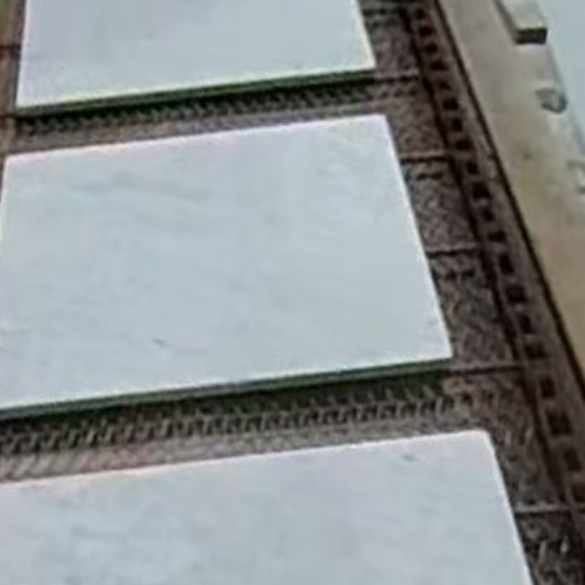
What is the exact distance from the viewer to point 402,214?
966 millimetres

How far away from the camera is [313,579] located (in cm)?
70.7

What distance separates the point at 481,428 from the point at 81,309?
0.28 metres

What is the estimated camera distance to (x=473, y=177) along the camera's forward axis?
39.53 inches

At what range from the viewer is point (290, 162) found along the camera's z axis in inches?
40.79

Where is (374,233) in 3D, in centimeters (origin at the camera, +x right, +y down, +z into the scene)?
(5.7, -4.1, 94.9)

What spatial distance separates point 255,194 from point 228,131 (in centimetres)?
9.9

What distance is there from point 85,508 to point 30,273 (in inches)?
8.91

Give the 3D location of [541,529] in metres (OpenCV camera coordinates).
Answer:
(0.140, 0.133, 0.741)

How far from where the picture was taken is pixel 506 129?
3.492 ft

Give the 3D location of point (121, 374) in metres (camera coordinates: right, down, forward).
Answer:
(-0.109, 0.052, 0.846)

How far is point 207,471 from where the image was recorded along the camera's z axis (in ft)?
2.54

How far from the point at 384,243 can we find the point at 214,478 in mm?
247

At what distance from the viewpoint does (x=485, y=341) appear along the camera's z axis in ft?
2.84

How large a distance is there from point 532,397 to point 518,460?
0.167 ft

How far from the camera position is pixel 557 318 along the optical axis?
87.4cm

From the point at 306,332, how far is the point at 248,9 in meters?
0.46

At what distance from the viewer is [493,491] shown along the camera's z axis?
2.431ft
